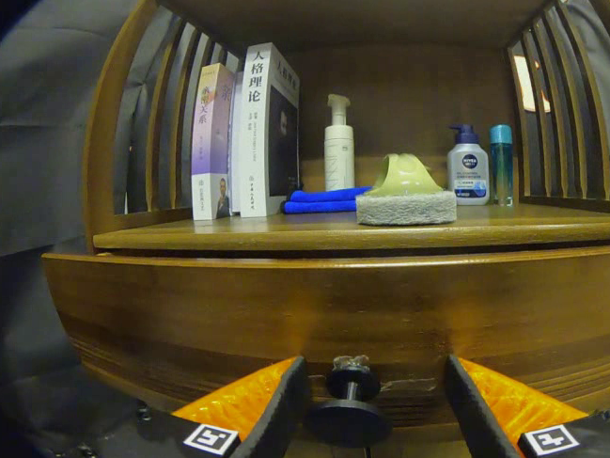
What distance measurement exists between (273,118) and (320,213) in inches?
6.32

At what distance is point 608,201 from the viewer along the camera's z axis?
20.5 cm

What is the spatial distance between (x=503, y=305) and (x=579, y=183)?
0.292 metres

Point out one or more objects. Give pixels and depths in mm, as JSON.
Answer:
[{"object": "closed drawer", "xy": [379, 306], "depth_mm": 136}, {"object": "countertop", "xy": [527, 230], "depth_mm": 154}]

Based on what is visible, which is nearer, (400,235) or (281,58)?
(400,235)

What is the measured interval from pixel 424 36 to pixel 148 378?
0.681 metres

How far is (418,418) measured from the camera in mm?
131

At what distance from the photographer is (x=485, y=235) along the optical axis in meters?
0.161

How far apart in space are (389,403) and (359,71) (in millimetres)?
592

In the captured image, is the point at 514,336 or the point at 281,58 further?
the point at 281,58

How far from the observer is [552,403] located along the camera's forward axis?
65 mm

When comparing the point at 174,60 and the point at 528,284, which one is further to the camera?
the point at 174,60

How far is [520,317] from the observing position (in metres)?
0.119

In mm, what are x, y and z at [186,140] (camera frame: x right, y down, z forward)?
(-180, -144, 412)

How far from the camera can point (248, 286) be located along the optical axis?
0.497 ft

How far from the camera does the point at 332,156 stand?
438 millimetres

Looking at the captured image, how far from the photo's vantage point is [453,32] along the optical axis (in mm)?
405

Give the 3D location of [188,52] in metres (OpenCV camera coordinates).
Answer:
(-0.206, -0.308, 0.380)
